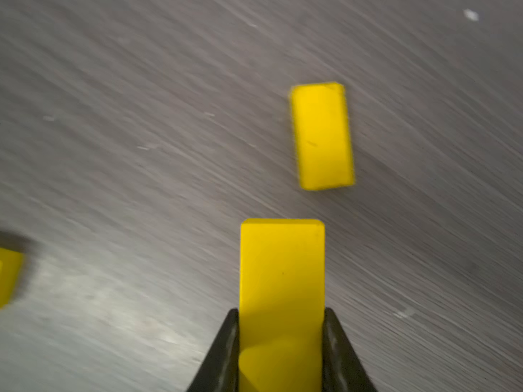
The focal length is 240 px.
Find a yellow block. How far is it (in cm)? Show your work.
Location: (282, 245)
Edge pixels: (239, 307), (324, 307)
Span in the image = 324 - 239 = 85 px
Real span ~ 2.8 cm
Distance from the camera = focal length * real span / span in the image = 240 * 2.8 / 85 = 7.9 cm
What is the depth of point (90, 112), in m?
0.148
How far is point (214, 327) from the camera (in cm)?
15.3
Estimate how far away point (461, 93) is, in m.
0.177
